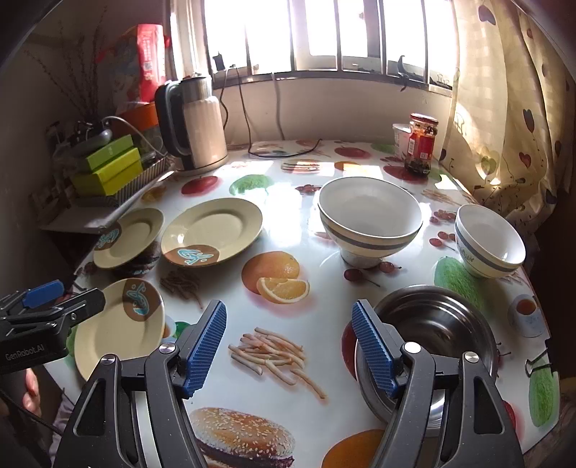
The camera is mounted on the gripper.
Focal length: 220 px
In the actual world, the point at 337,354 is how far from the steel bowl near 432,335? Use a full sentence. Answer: Going straight from the point at 337,354 to the steel bowl near 432,335 covers 9.2 centimetres.
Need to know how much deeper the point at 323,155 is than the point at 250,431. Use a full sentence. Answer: The distance from the camera to the point at 323,155 minus the distance to the point at 250,431 comes out to 38.6 centimetres.
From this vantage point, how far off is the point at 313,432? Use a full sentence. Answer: The point at 313,432 lies at roughly 12.1 centimetres from the camera.
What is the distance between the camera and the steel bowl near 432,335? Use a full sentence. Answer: The steel bowl near 432,335 lies at roughly 15.9 centimetres from the camera.
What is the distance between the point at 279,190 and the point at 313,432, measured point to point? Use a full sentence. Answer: Measured in 3D, the distance from the point at 279,190 to the point at 313,432 is 35.2 centimetres.
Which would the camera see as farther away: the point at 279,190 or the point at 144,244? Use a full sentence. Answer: Between the point at 144,244 and the point at 279,190, the one that lies farther from the camera is the point at 279,190.
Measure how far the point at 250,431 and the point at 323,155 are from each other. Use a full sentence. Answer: Measured in 3D, the distance from the point at 250,431 to the point at 323,155 is 54.2 centimetres.
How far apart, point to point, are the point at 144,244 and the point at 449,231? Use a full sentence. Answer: The distance separating the point at 144,244 and the point at 449,231 is roughly 46.1 centimetres.
